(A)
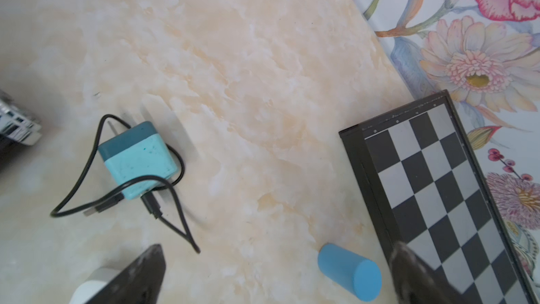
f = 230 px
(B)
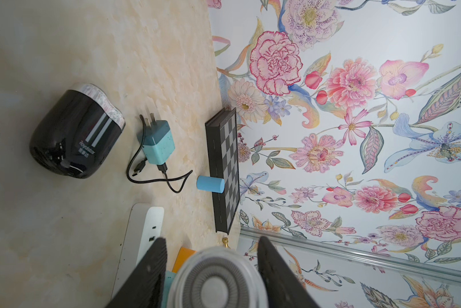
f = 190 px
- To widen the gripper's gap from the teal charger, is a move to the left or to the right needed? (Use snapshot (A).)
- right
